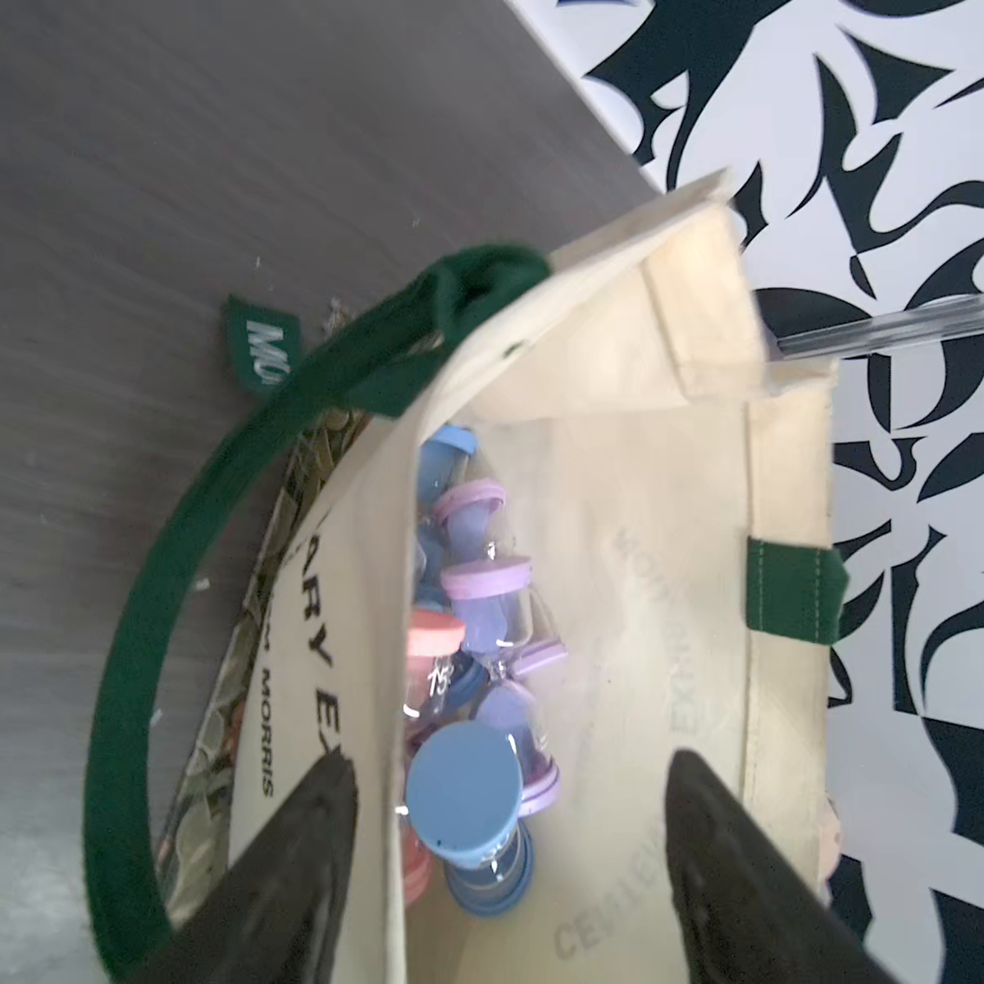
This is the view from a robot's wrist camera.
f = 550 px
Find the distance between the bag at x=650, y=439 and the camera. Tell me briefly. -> 25.7 cm or so.
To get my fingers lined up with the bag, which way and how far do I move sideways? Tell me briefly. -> Roughly 7.6 cm to the right for the bag.
